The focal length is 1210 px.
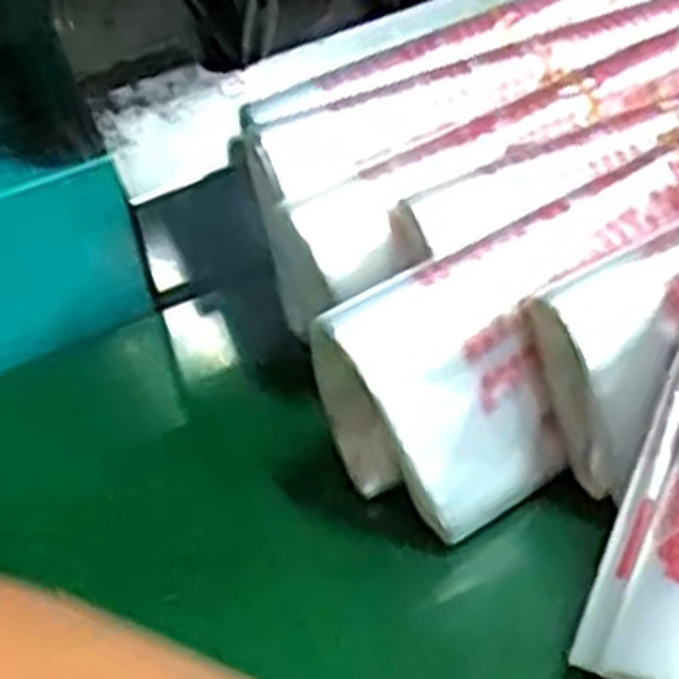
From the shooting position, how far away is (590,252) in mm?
465

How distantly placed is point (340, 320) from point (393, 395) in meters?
0.03

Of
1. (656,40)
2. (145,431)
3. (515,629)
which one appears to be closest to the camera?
(515,629)

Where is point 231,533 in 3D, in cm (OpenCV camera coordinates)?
(-4.4, 7.9, 49.2)

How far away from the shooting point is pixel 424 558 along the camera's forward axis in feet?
1.51

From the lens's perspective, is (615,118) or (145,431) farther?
(145,431)

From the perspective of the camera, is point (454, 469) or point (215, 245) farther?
point (215, 245)

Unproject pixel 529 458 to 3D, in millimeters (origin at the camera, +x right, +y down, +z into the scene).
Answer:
(76, 47, 476)

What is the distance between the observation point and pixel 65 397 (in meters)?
0.59

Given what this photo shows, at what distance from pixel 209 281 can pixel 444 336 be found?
184 millimetres

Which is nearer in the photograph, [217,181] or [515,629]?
[515,629]

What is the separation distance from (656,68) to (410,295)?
178mm

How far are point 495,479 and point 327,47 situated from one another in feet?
0.78

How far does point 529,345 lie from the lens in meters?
0.47

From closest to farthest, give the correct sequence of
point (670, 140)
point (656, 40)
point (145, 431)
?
point (670, 140) < point (656, 40) < point (145, 431)

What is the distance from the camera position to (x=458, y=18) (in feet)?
1.95

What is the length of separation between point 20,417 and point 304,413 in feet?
0.49

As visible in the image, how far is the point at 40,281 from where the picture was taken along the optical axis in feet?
1.84

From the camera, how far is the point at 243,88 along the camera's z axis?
0.59 m

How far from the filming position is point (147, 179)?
1.867 feet

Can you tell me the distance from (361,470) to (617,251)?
0.13 m

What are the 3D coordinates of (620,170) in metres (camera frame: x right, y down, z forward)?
(0.113, -0.068, 0.489)

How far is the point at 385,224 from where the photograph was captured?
19.91 inches
